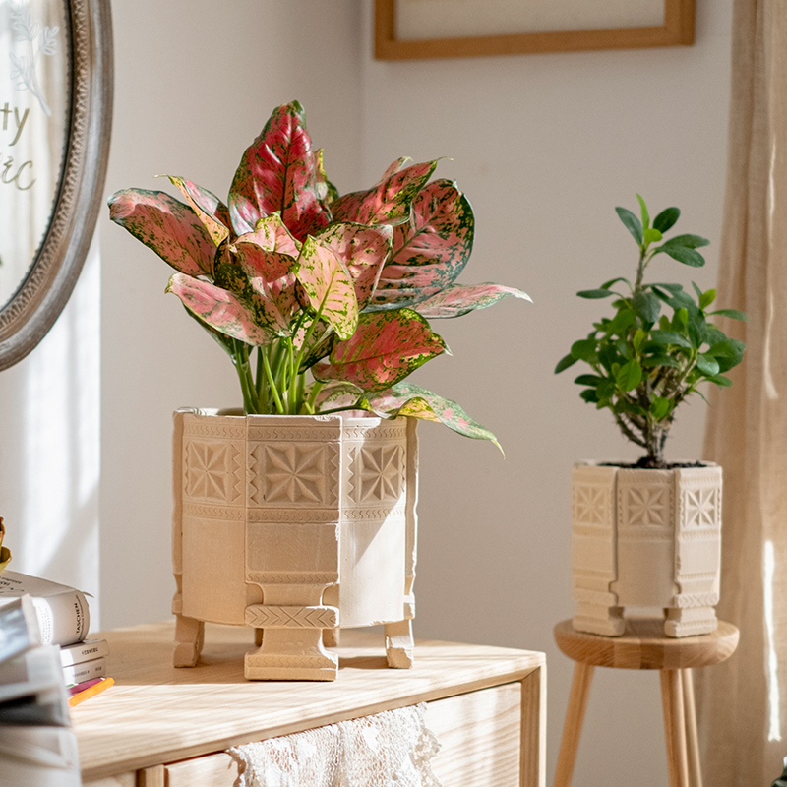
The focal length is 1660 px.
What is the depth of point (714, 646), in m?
1.77
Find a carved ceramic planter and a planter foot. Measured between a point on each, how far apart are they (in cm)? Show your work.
Carved ceramic planter: pixel (293, 534), depth ≈ 132.0 cm
Planter foot: pixel (291, 657), depth ≈ 132.9 cm
Offset across the image ≈ 9.9 cm
Depth offset = 132.9 − 132.0 = 0.9 cm
Total distance = √(offset across the image² + depth offset²) = √(9.9² + 0.9²) = 9.9 cm
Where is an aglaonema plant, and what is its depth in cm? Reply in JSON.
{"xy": [319, 275], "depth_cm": 127.0}
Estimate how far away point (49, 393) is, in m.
1.72
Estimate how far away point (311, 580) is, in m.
1.32
